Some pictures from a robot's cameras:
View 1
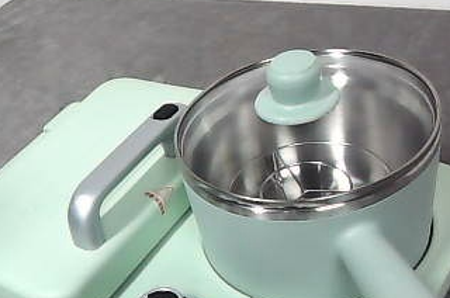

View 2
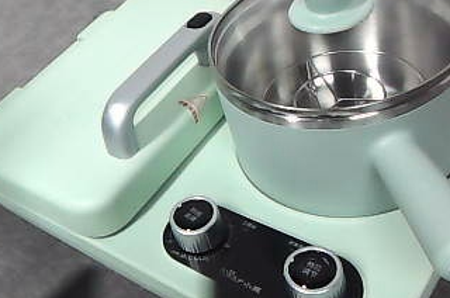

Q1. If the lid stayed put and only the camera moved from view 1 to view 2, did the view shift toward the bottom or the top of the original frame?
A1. the bottom

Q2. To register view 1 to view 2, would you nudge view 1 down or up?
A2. up

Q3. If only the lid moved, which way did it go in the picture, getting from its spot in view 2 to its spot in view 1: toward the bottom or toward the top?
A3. toward the bottom

